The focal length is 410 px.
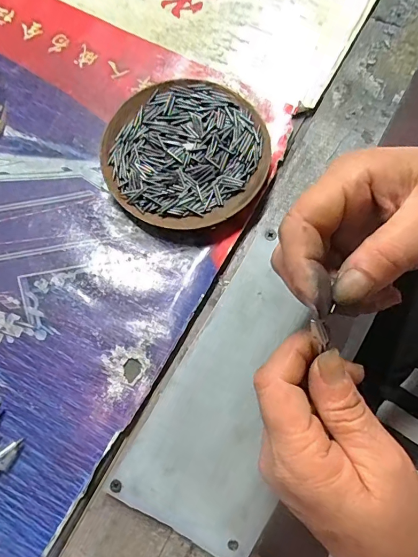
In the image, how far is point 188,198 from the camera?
28.9 centimetres

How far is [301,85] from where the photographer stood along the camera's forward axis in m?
0.32

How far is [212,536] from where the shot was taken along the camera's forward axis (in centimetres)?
23.5

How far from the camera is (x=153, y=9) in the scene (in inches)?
13.57

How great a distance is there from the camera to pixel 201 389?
0.26 metres

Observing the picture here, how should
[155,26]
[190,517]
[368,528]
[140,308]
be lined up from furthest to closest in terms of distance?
[155,26], [140,308], [190,517], [368,528]

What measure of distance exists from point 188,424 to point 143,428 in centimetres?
2.9

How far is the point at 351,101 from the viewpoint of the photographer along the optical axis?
319 mm

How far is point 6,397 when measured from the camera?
0.27 meters

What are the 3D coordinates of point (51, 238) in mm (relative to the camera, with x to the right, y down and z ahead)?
(-114, -29, 296)

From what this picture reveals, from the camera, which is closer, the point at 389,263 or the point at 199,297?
the point at 389,263

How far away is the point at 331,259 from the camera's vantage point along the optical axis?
0.722ft

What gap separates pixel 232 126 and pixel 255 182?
49mm

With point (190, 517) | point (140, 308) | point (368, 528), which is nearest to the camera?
point (368, 528)

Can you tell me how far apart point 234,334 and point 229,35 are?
24.0 centimetres

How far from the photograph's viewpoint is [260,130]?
0.975 ft

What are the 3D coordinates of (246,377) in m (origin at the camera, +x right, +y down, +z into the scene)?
(0.024, 0.064, 0.261)

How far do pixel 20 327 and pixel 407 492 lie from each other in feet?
0.81

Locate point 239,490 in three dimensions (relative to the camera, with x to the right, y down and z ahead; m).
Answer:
(0.018, 0.129, 0.243)

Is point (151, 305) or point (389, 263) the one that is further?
point (151, 305)

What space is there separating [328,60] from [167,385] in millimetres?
273

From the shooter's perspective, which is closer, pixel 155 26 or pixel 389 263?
pixel 389 263

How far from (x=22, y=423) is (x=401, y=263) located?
243 millimetres
